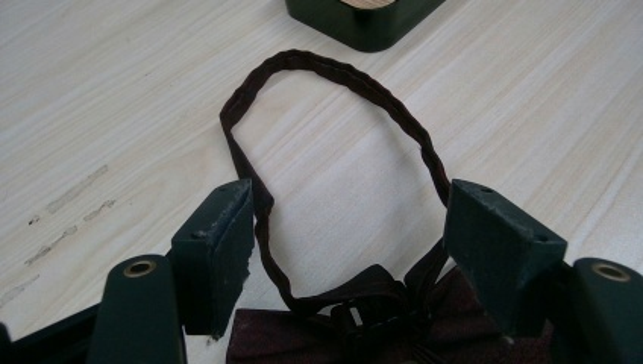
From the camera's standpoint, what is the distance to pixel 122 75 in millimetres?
239

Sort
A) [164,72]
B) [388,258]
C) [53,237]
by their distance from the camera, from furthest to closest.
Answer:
[164,72] → [53,237] → [388,258]

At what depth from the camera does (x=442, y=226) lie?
151 mm

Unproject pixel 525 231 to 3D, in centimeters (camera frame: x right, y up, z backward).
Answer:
(4.3, -1.0, -6.9)

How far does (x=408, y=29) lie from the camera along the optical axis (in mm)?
216

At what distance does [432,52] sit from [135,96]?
0.659 feet

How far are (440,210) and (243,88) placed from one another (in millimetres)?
138

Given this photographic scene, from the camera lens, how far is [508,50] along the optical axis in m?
0.199

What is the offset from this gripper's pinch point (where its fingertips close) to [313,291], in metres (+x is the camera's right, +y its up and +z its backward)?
(-0.013, -0.041, -0.032)

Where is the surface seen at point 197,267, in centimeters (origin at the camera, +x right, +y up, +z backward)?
(-2.6, -1.8, -6.8)

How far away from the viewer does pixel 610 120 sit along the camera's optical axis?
0.165m

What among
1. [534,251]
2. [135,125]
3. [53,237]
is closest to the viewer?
[534,251]

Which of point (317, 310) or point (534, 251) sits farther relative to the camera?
point (317, 310)

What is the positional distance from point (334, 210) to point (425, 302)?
6.6 centimetres

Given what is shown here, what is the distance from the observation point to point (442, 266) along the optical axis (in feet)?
0.456

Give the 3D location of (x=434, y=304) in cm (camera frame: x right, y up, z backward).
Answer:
(4.2, -4.6, -12.3)

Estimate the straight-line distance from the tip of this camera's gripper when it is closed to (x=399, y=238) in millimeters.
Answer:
50

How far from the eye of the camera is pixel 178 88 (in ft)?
0.733

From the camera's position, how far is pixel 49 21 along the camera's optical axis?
29.2 centimetres

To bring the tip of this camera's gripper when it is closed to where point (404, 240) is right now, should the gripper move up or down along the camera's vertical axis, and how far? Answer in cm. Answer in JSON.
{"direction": "down", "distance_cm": 1.9}

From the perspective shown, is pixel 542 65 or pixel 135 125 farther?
pixel 135 125

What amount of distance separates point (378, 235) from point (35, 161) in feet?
0.721

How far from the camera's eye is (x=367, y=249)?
0.151m

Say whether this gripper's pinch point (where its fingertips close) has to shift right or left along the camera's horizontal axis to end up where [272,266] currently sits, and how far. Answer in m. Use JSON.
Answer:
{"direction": "left", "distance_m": 0.032}

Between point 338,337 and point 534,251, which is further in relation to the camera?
point 338,337

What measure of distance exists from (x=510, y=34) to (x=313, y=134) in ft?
0.463
